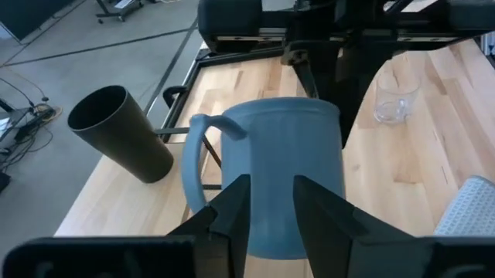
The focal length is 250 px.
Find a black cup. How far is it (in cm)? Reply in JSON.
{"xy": [107, 120], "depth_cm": 26.9}
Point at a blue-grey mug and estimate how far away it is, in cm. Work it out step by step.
Pixel: (281, 142)
Edges: (257, 99), (267, 258)
Apparent span = √((267 − 257)² + (258 − 99)²) = 159 px
True span ≈ 8.7 cm
Distance from the camera = focal length × true span ÷ apparent span = 250 × 8.7 ÷ 159 = 13.7 cm
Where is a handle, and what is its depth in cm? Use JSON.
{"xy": [202, 120], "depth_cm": 12.5}
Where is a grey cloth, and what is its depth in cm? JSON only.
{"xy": [468, 218], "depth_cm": 34.1}
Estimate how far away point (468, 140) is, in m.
0.430
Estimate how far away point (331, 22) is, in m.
0.157
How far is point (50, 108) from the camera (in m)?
2.625
